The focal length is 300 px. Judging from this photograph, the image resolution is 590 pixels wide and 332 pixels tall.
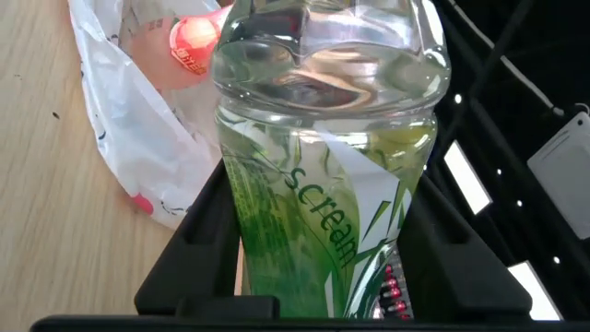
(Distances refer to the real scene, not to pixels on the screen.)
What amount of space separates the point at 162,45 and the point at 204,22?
4.3 cm

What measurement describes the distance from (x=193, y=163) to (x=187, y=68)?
102 millimetres

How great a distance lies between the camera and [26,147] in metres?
0.137

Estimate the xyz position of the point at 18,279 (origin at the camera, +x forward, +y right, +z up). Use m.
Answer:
(0.113, -0.104, -0.042)

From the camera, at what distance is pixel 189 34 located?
0.272m

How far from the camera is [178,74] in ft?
0.939

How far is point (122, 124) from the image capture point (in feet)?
0.630

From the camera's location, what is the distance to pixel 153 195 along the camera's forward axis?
21.9cm

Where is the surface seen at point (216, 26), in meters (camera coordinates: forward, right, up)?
(0.275, -0.072, 0.130)

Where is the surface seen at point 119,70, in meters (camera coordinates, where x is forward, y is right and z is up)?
(0.183, -0.107, 0.059)

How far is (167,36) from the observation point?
10.66 inches

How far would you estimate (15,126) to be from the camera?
0.446 ft

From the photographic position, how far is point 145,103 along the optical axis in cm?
19.8

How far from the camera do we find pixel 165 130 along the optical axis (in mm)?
213
